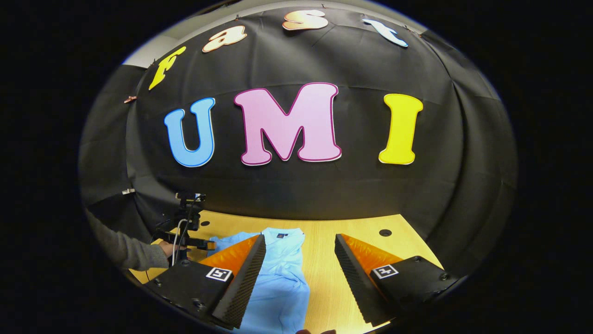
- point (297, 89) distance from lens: 43 centimeters
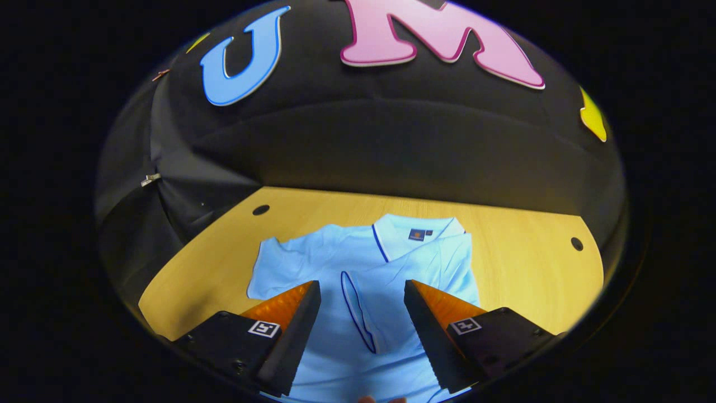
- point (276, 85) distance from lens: 27 centimeters
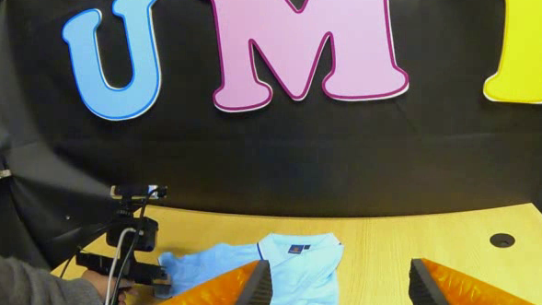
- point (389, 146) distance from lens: 54 centimeters
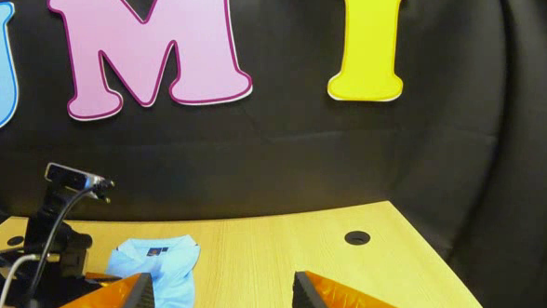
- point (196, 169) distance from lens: 62 centimeters
